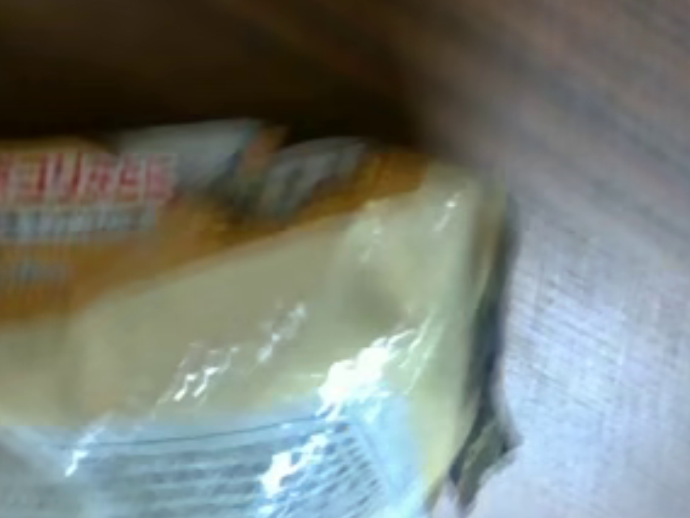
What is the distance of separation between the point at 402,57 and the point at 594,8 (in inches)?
1.27

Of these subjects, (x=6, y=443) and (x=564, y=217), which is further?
(x=564, y=217)

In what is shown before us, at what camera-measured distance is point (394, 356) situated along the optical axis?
12.1cm

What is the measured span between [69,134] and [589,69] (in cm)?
10.2

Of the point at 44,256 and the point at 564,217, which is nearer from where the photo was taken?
the point at 44,256

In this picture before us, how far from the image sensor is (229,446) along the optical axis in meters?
0.122

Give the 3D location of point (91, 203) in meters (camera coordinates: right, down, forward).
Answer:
(-0.047, -0.010, 0.141)

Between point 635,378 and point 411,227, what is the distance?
0.087 metres

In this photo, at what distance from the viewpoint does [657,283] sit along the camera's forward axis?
0.168 m

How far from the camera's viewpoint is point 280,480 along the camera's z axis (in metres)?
0.126

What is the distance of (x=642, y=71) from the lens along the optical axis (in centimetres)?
14.5

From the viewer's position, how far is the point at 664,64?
144 mm

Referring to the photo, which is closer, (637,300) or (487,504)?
(637,300)

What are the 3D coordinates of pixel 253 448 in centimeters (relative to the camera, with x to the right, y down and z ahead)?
(-1.5, 3.0, 12.3)

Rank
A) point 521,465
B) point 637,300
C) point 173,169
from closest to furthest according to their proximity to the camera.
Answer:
point 173,169
point 637,300
point 521,465

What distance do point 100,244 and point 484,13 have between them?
0.078 metres

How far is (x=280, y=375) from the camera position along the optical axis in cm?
11.9

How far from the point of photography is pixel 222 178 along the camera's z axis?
0.141 metres

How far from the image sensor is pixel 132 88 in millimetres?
156

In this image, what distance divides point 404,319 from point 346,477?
0.029m

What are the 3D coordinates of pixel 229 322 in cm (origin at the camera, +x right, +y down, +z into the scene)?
(-1.8, 1.0, 12.0)

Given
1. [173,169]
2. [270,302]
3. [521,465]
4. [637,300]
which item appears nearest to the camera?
[270,302]
